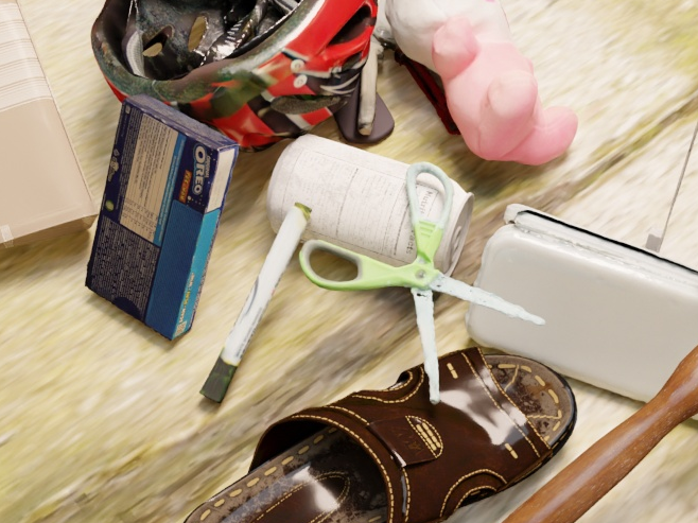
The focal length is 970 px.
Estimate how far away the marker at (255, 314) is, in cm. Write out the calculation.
Opposite edges: (304, 205), (209, 400)
Actual size parallel to the image plane ≈ 14.7 cm
Apparent size = √((304 - 209)² + (400 - 205)²) = 217 px
Distance = focal length × actual size / apparent size = 970 × 14.7 / 217 = 65.7 cm
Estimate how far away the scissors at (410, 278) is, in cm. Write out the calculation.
Opposite edges: (311, 239), (435, 403)
Actual size parallel to the image plane ≈ 13.3 cm
Apparent size = √((435 - 311)² + (403 - 239)²) = 206 px
Distance = focal length × actual size / apparent size = 970 × 13.3 / 206 = 62.6 cm
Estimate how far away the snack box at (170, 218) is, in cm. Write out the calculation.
Opposite edges: (183, 113), (131, 315)
Actual size parallel to the image plane ≈ 14.1 cm
Apparent size = √((183 - 131)² + (315 - 113)²) = 209 px
Distance = focal length × actual size / apparent size = 970 × 14.1 / 209 = 65.4 cm
